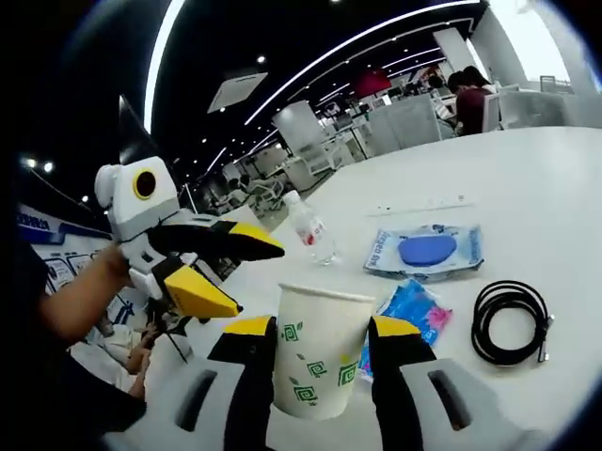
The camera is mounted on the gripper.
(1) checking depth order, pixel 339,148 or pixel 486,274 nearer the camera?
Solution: pixel 486,274
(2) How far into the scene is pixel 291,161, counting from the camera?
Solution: 13.7 feet
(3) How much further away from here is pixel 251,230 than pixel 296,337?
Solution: 0.2 feet
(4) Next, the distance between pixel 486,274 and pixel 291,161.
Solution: 14.2 feet
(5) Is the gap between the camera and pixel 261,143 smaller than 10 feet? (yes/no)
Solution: no
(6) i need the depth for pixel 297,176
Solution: 14.0 feet
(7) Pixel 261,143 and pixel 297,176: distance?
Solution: 6.9 feet
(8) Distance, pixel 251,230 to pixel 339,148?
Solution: 11.6 feet
